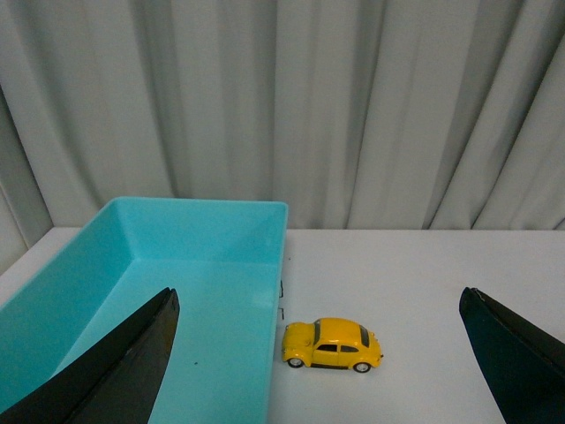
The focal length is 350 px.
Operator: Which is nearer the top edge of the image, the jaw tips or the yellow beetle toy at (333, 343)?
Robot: the jaw tips
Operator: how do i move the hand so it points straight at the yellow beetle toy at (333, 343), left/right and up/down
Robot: right by 43 millimeters / down by 222 millimeters
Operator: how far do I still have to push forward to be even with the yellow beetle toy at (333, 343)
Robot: ~169 millimeters
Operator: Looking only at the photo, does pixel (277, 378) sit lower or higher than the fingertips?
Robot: lower
